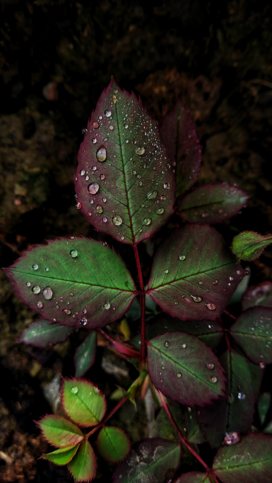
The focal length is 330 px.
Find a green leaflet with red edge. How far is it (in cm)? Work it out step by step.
Position in the image: (83, 402)
Endpoints: (65, 379), (98, 422)
Span in pixels = √((98 − 65)² + (422 − 379)²) = 54 px
Real span ≈ 1.7 cm
Distance = focal length × real span ÷ span in pixels = 330 × 1.7 ÷ 54 = 10.4 cm
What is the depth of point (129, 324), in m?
0.129
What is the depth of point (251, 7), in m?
0.131
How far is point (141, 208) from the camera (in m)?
0.091
